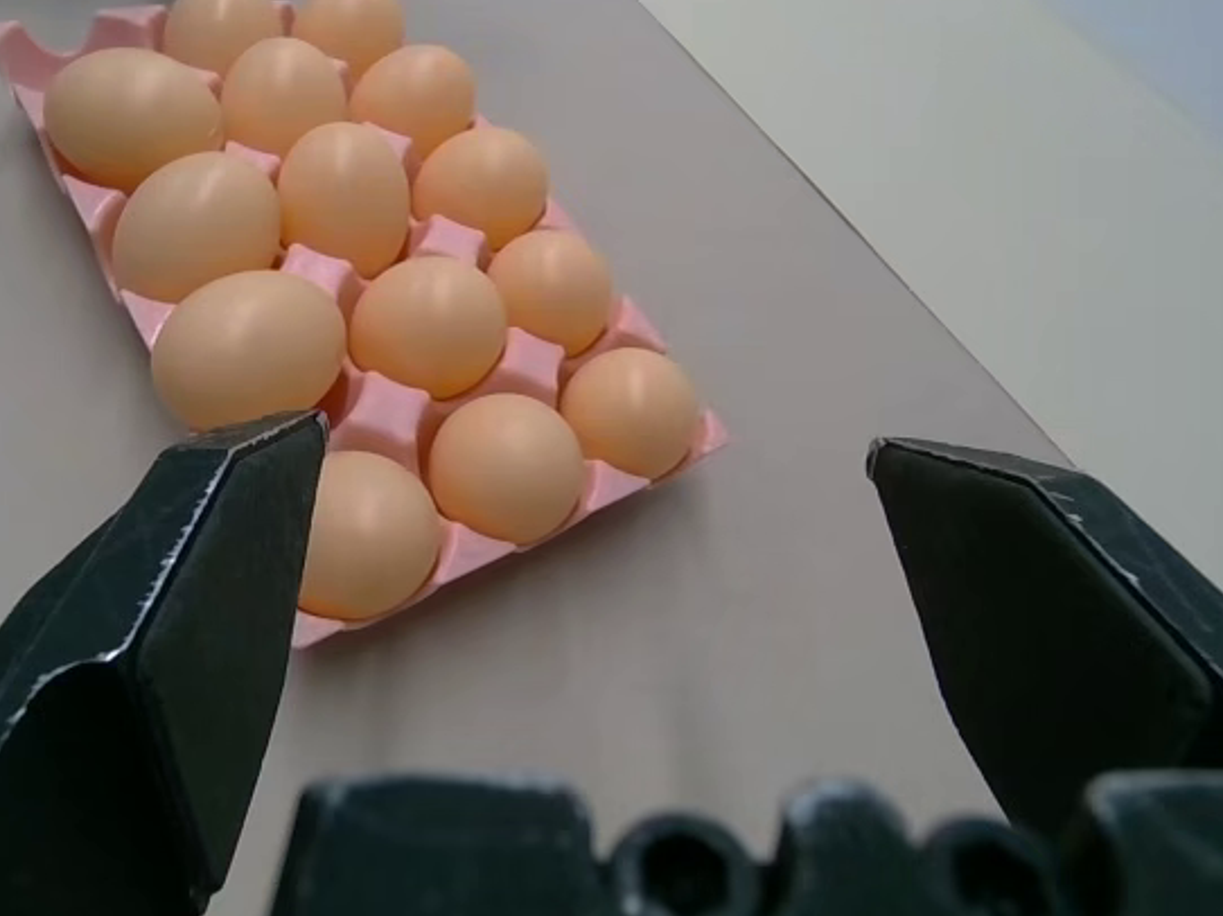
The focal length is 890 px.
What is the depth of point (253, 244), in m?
0.239
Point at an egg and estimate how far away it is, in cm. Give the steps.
Location: (251, 346)
Edges: (152, 365), (344, 327)
Size in the image = sqrt((344 - 152)^2 + (365 - 327)^2) = 196 px
Physical size: about 4.6 cm
Distance = focal length * physical size / size in the image = 890 * 4.6 / 196 = 20.9 cm
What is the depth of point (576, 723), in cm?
21.8
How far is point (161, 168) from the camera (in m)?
0.243
